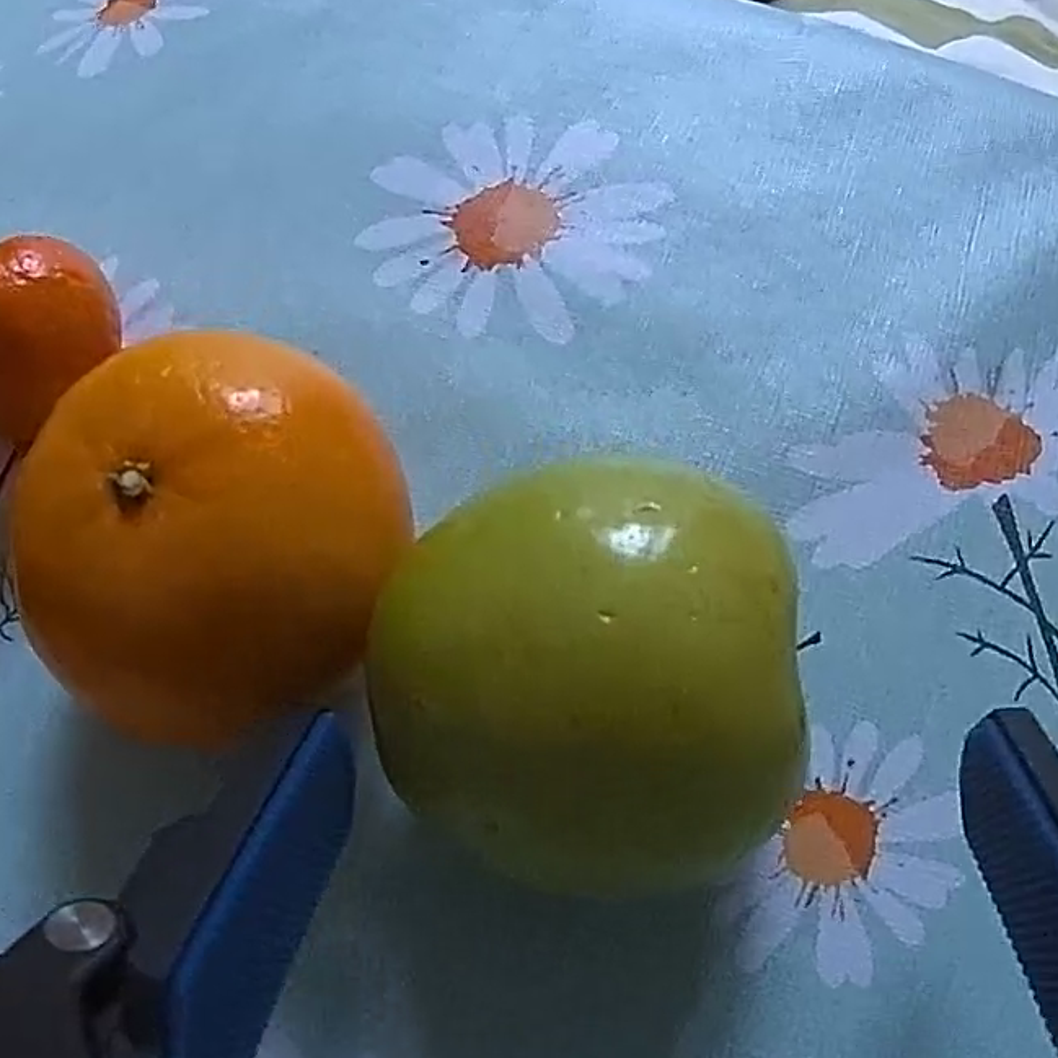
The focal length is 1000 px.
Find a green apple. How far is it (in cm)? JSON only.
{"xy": [592, 675], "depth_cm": 10.0}
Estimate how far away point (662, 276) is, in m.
0.18
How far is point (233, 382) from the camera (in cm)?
11.8
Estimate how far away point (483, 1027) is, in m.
0.12
